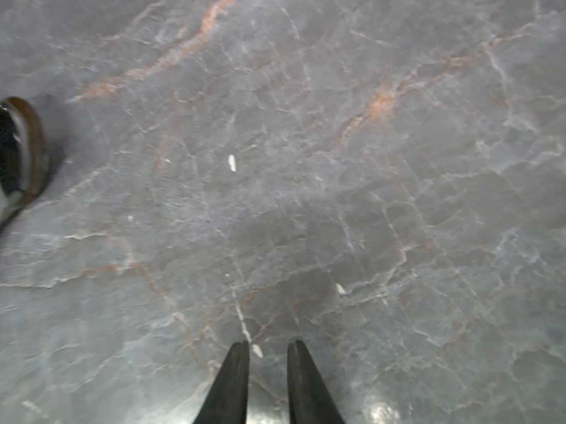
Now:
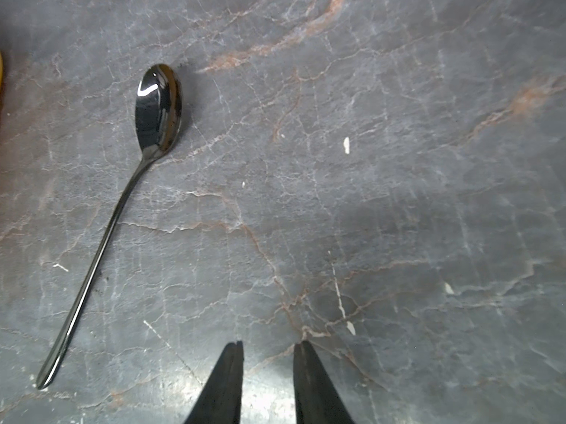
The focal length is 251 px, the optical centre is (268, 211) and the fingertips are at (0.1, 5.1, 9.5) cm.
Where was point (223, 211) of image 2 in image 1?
[110, 251]
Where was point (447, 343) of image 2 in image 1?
[347, 344]
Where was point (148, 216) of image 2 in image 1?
[21, 273]
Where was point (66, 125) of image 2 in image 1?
out of view
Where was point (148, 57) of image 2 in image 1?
[7, 90]
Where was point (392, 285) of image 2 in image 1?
[290, 296]
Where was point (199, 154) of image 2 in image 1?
[78, 191]
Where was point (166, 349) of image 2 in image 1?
out of view
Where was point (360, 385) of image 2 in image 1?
[273, 409]
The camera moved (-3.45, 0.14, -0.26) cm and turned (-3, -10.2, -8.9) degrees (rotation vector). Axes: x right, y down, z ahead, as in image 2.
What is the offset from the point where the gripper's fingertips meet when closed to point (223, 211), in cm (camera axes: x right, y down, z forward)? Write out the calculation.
Same point in image 1: (110, 251)
Lens distortion: small
With the camera's turn undone = (110, 251) rotated by (3, 10.2, 8.9) degrees = (164, 215)
Disparity in x = 164 − 223 = -59 px
Pixels from centre = 164 − 268 = -104 px
Depth = (focal length × move right − pixels from centre × move ahead) / disparity = (251 × (-3.45) − (-104) × (-0.26)) / (-59) = (-865.95 − 27.04) / (-59) = -892.99 / (-59) = 15.1 cm
Right of the camera = (x − centre x) × depth / focal length = (223 − 268) × 15.1 / 251 = -2.7 cm
Down from the camera = (y − centre y) × depth / focal length = (211 − 211) × 15.1 / 251 = 0.0 cm
Offset = (right, down, depth) − fingertips = (-2.7, 0.0, 15.1) − (0.1, 5.1, 9.5) = (-2.8, -5.1, 5.6) cm
Between the fingers? no
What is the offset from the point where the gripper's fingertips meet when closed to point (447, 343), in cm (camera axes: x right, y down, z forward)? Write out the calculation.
Same point in image 1: (347, 344)
Lens distortion: small
With the camera's turn undone = (347, 344) rotated by (3, 10.2, 8.9) degrees = (374, 350)
Disparity in x = 374 − 447 = -73 px
Pixels from centre = 374 − 268 = 106 px
Depth = (focal length × move right − pixels from centre × move ahead) / disparity = (251 × (-3.45) − 106 × (-0.26)) / (-73) = (-865.95 − (-27.56)) / (-73) = -838.39 / (-73) = 11.5 cm
Right of the camera ≈ 8.3 cm
Down from the camera ≈ 5.7 cm
Offset = (right, down, depth) − fingertips = (8.3, 5.7, 11.5) − (0.1, 5.1, 9.5) = (8.2, 0.6, 2.0) cm
Between the fingers? no
